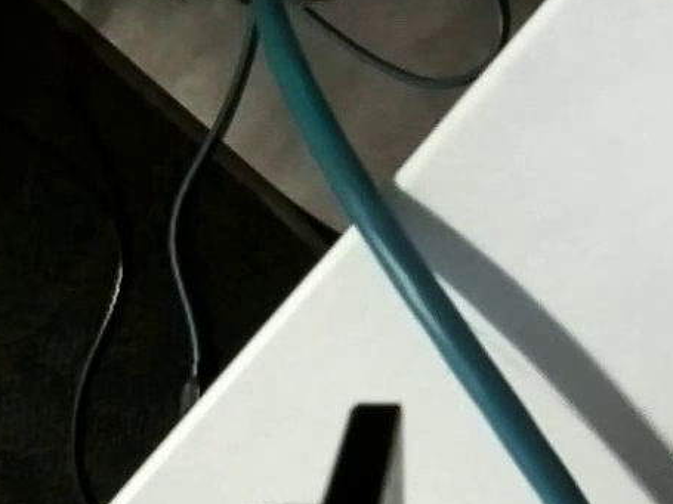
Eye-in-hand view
What's the z-distance of the point at [161, 56] from the camera?
[A] 237.7 cm
[B] 111.2 cm
[C] 52.0 cm
-> [B]
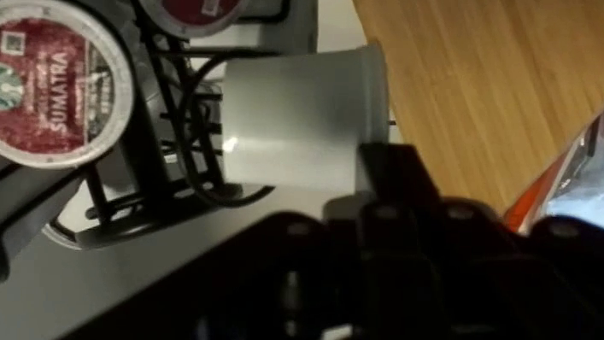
What's the z-distance of the grey coffee pod at [297, 116] from the camera?
[A] 36.0 cm
[B] 73.1 cm
[C] 17.7 cm
-> [C]
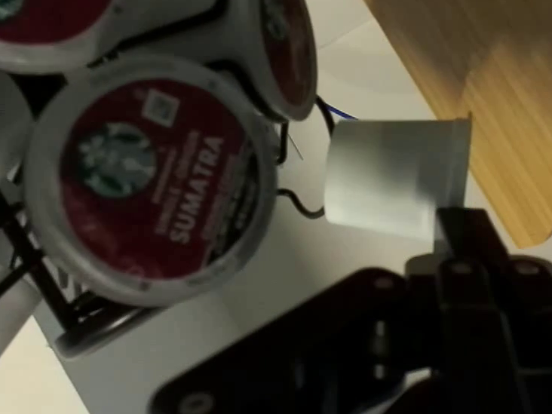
What's the z-distance of the wooden stand at [491, 24] from the camera?
[A] 53.8 cm
[B] 34.3 cm
[C] 21.9 cm
[D] 14.0 cm
-> [C]
